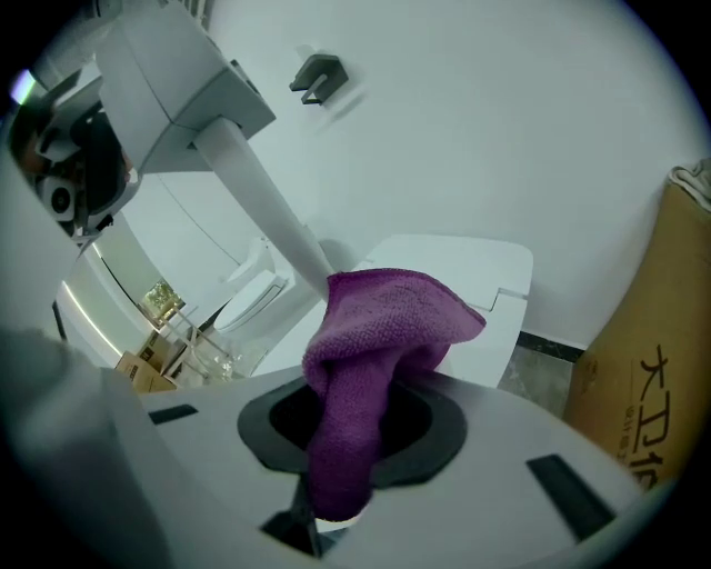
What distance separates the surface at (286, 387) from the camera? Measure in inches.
Maybe 2.7 inches.
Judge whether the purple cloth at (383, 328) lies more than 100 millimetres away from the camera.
no
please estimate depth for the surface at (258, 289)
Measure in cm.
The surface at (258, 289) sits about 75.5 centimetres away.
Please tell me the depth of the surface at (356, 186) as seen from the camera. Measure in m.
It's roughly 0.591 metres from the lens.
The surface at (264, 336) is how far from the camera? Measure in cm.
I'd estimate 79.3 centimetres.
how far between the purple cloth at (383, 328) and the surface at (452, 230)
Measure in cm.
About 49.6 centimetres, straight-line.
